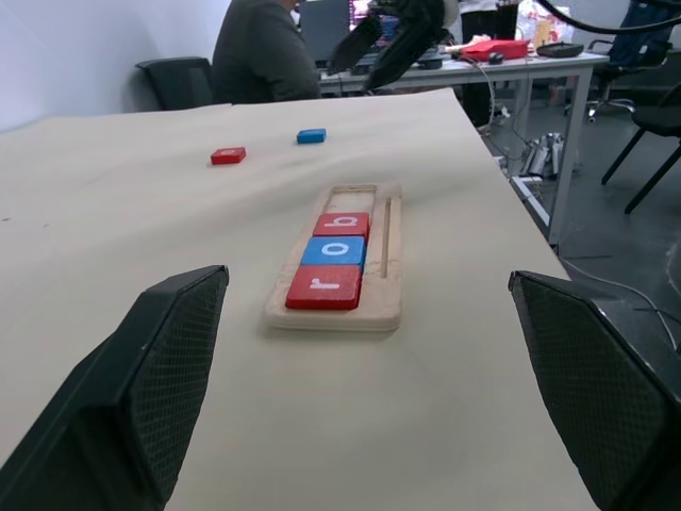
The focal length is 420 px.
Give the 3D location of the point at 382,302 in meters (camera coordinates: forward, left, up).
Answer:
(0.206, -0.021, -0.022)

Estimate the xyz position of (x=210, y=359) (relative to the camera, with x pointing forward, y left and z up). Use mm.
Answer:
(90, 28, -22)

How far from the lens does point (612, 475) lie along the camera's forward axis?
6.5cm

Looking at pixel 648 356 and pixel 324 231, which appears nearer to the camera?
pixel 648 356

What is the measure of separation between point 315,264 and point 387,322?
0.057 metres

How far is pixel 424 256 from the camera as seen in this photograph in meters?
0.263

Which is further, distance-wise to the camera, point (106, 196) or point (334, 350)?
point (106, 196)

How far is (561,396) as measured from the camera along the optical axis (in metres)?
0.079

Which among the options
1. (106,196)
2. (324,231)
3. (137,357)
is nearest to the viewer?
(137,357)

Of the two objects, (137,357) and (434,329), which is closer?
(137,357)

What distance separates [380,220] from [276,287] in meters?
0.100

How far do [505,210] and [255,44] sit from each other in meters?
0.840

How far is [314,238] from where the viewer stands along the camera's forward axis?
260 mm

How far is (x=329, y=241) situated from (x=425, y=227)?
0.263 feet

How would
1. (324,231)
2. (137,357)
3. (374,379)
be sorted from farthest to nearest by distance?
(324,231)
(374,379)
(137,357)

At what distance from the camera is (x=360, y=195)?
33.4cm

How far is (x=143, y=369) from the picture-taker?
60 mm

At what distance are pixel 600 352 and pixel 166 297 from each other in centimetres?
7.4

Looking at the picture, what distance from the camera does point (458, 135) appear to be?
494 millimetres

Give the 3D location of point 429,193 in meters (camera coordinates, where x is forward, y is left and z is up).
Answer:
(0.354, -0.075, 0.055)

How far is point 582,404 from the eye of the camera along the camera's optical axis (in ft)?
0.238

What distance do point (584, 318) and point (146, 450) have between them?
74mm

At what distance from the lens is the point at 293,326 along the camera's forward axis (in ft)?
0.680
